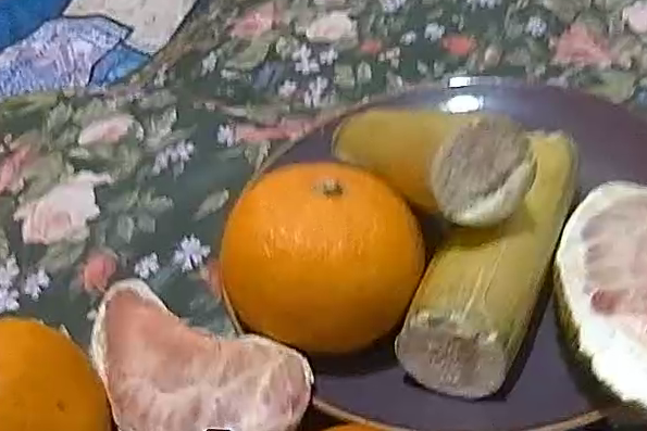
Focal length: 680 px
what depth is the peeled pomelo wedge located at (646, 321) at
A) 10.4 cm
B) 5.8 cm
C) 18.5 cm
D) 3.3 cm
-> C) 18.5 cm
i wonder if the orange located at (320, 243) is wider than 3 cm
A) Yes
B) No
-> A) Yes
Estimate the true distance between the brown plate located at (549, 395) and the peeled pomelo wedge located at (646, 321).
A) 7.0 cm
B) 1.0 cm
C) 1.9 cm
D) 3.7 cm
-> D) 3.7 cm
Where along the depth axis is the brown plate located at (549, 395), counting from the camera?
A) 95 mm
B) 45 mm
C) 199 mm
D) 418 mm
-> C) 199 mm
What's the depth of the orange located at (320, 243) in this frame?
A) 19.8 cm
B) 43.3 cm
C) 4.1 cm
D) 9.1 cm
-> A) 19.8 cm
